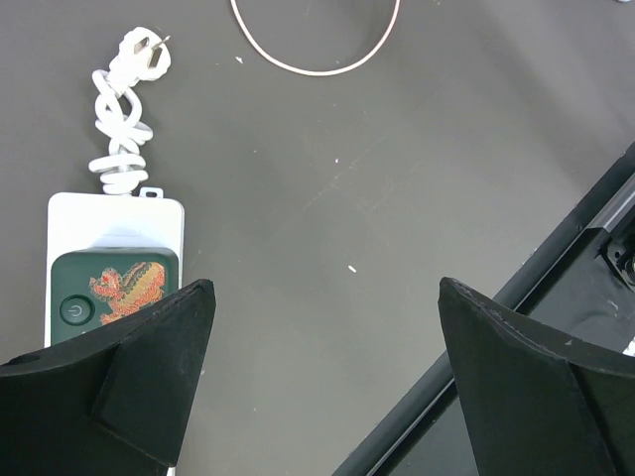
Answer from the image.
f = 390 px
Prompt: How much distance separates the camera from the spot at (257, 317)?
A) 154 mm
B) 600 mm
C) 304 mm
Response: C) 304 mm

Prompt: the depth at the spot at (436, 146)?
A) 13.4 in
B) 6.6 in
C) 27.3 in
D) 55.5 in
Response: A) 13.4 in

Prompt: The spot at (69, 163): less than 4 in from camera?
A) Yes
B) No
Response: B) No

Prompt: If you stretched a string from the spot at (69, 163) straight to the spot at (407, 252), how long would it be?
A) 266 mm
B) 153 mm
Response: A) 266 mm

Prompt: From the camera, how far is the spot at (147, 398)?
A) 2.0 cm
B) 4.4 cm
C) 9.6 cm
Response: C) 9.6 cm

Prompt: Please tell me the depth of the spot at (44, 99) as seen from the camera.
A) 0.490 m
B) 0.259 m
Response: B) 0.259 m

